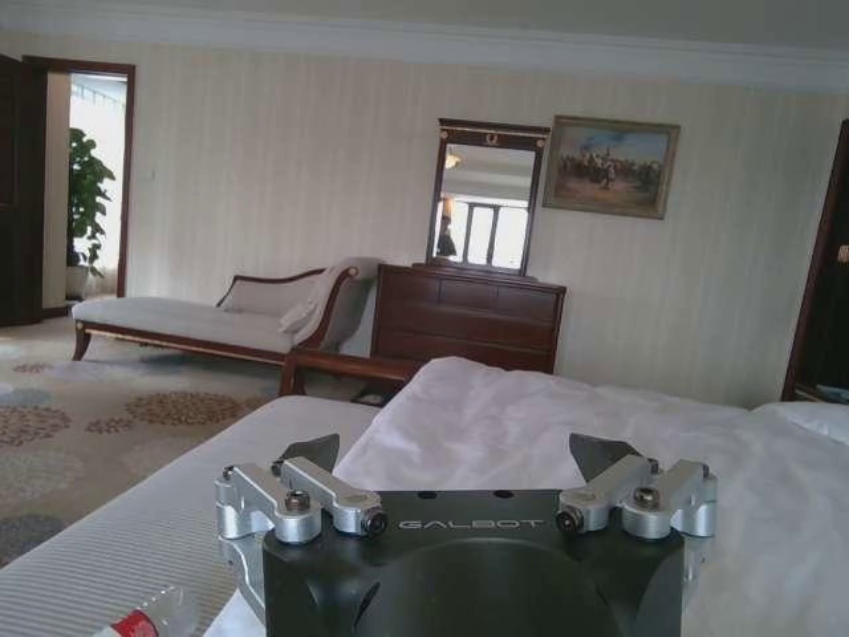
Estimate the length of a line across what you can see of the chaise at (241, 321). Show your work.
True span ≈ 190.2 cm
Endpoints: (75, 347), (364, 302)
Apparent span = √((364 - 75)² + (347 - 302)²) = 292 px
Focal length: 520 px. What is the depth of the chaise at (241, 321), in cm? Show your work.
Distance from the camera = focal length × true span / apparent span = 520 × 190.2 / 292 = 338.7 cm
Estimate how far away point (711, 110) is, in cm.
336.3
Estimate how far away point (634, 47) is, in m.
3.379
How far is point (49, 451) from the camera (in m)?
2.089
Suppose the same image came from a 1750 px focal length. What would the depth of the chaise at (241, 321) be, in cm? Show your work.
Distance from the camera = focal length × true span / apparent span = 1750 × 190.2 / 292 = 1139.9 cm
